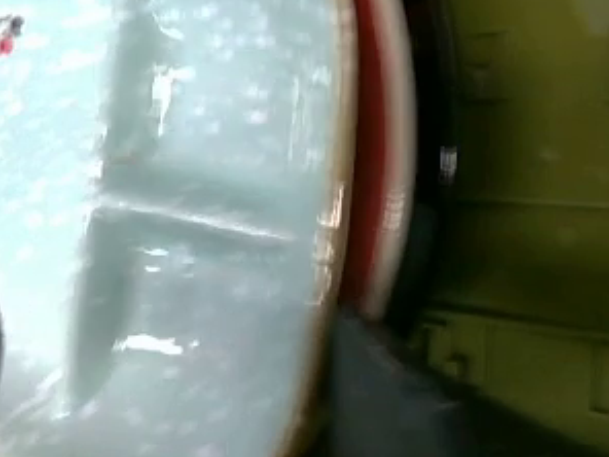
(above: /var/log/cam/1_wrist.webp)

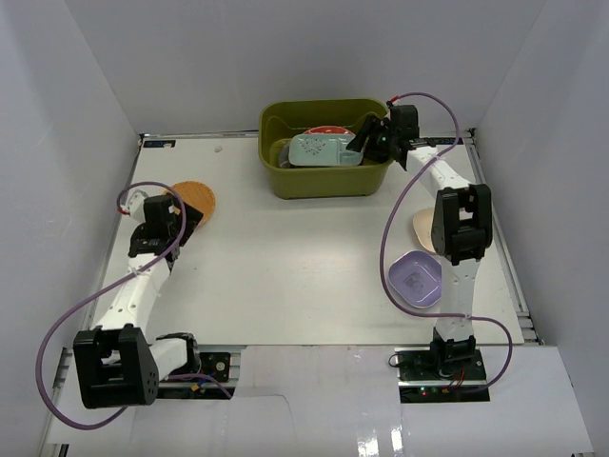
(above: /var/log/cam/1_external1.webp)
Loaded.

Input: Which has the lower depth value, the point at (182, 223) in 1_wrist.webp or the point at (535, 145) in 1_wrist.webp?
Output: The point at (182, 223) in 1_wrist.webp.
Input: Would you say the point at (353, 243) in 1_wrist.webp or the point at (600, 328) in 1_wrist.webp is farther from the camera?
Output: The point at (600, 328) in 1_wrist.webp.
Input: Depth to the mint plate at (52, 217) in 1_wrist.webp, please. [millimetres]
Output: Approx. 190 mm.
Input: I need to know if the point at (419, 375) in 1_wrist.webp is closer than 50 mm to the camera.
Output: No.
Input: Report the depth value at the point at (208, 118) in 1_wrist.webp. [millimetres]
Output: Approx. 168 mm.
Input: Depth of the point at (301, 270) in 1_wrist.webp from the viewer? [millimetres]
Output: Approx. 154 mm.
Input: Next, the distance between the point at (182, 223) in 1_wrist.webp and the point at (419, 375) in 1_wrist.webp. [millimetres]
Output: Approx. 77 mm.
